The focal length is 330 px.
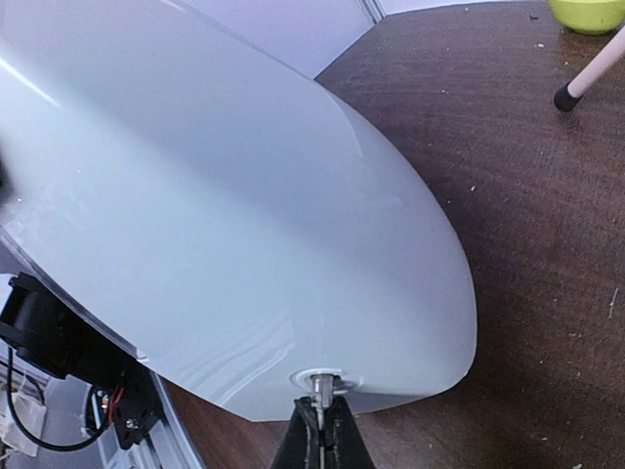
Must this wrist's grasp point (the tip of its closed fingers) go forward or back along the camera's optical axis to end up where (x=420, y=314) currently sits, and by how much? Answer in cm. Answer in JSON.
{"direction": "back", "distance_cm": 2.1}

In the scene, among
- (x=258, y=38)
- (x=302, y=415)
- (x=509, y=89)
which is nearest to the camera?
(x=302, y=415)

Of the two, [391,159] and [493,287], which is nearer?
[391,159]

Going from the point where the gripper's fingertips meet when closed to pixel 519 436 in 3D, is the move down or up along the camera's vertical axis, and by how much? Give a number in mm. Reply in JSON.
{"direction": "down", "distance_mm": 46}

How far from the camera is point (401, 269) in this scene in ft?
0.237

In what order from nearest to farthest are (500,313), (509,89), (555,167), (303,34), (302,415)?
(302,415)
(500,313)
(555,167)
(509,89)
(303,34)

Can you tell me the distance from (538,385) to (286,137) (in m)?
0.167

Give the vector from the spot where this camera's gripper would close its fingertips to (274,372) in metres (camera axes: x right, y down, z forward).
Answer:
(-0.013, -0.017, -0.009)

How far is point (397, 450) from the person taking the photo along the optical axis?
0.490 feet

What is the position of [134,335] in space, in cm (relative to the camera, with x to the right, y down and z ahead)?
(-5.0, 2.8, 7.8)

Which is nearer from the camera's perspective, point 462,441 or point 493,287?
point 462,441

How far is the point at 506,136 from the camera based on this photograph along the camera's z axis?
0.781 feet

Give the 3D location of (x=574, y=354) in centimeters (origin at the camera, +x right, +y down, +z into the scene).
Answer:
(13.3, 6.3, 12.8)

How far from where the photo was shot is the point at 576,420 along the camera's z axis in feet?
0.355

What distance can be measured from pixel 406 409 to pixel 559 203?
6.42 inches

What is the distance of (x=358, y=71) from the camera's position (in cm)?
46.0

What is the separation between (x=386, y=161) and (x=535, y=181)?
0.577ft

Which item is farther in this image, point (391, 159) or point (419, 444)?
point (419, 444)

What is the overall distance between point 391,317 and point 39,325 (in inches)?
11.90

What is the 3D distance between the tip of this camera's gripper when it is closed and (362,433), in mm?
98

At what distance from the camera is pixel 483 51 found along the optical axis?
329 millimetres

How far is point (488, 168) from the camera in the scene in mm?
230

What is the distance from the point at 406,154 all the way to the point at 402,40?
0.297 m

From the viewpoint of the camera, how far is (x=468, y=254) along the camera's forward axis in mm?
200

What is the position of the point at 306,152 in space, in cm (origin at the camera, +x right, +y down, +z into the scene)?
(-0.2, -1.6, 6.7)

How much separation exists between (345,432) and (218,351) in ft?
0.123

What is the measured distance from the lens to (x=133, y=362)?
30.0cm
